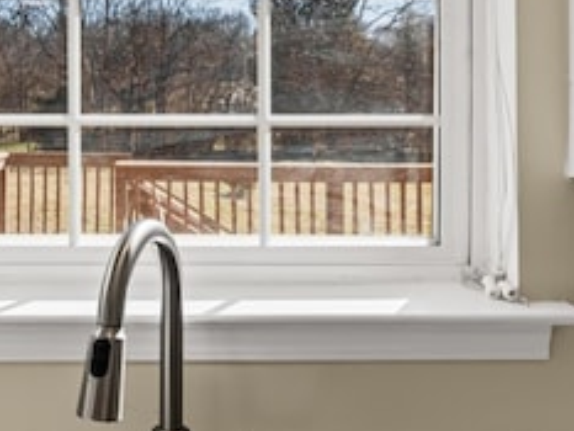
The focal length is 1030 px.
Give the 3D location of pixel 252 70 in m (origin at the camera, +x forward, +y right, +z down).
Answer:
(1.53, -0.05, -0.22)

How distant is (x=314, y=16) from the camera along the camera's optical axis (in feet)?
5.02

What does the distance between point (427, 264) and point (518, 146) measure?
24 cm

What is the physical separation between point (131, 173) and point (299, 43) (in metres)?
0.32

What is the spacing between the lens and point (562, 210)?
1457 mm

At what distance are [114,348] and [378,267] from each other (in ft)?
1.94

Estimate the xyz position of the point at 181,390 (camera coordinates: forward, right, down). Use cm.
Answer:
(123, -13, 20)

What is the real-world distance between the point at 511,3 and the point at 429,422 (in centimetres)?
58

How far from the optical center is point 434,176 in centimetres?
158

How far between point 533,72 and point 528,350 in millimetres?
371

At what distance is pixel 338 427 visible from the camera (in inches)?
56.7

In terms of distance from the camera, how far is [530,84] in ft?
4.72

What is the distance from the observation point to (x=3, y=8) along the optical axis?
4.82ft

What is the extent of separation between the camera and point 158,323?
4.45 ft

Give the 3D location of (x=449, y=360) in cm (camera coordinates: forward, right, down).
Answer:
(144, 21, 19)

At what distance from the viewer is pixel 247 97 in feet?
5.05

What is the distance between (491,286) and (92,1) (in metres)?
0.70

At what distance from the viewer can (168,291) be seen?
122cm
